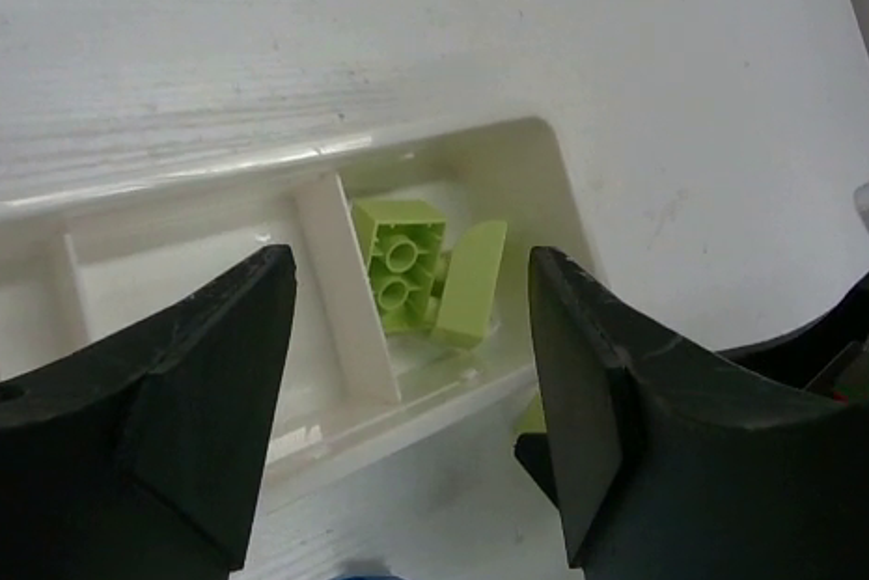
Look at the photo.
**Question:** Going sideways, which direction moves the gripper away from the lime-green two-stud plastic brick at <398, 232>: right or left?
**Answer:** Right

**Question:** Is 4cm forward too far, in the sense that the gripper's fingertips would go past the lime-green two-stud plastic brick at <398, 232>?
**Answer:** No

